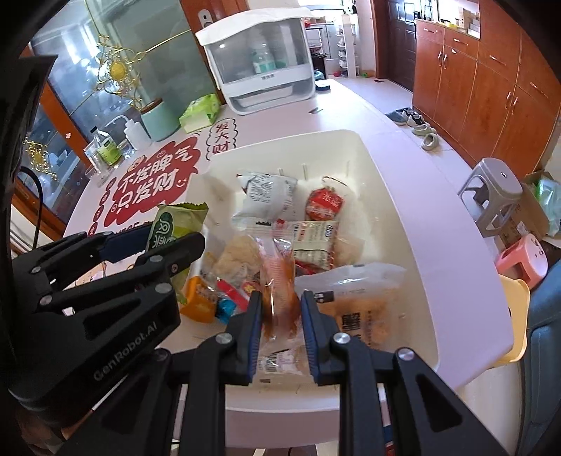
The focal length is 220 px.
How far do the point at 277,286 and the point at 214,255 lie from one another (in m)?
0.162

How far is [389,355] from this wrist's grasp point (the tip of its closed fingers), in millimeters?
75

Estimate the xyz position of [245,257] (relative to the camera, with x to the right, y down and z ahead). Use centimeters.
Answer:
(-3.8, 1.7, 22.4)

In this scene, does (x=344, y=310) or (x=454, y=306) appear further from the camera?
(x=454, y=306)

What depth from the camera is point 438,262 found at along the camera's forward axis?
0.231m

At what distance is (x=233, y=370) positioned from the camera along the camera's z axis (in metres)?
0.064

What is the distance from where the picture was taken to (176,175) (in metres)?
0.447

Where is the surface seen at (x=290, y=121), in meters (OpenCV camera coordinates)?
(0.023, -0.288, 0.459)

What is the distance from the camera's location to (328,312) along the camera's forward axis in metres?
0.170

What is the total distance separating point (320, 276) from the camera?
183 millimetres

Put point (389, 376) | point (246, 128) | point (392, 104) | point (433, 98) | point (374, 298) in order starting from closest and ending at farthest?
1. point (389, 376)
2. point (374, 298)
3. point (246, 128)
4. point (433, 98)
5. point (392, 104)

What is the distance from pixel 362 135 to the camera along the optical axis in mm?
385

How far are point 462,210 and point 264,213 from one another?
317 millimetres

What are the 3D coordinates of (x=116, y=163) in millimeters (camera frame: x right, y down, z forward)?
(-632, -298, 604)

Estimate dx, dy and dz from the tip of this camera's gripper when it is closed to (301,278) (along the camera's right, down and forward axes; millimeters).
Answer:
(16, -4, 57)

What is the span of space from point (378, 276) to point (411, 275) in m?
0.031

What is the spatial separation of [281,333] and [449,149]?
199.3 centimetres

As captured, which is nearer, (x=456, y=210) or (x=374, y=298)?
(x=374, y=298)

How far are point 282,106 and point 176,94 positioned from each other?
0.415m

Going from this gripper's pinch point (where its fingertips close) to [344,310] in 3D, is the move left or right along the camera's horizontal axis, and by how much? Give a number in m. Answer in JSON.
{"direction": "right", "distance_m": 0.051}

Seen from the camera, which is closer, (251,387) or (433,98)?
(251,387)

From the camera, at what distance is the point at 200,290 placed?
0.725ft

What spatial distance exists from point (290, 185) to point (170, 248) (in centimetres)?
20.3

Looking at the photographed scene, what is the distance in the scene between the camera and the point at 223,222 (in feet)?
1.083

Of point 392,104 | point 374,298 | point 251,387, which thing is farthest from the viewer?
point 392,104

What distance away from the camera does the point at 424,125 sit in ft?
4.468

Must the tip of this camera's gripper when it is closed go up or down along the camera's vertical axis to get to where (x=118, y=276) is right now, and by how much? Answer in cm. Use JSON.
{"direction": "up", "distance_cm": 2.1}
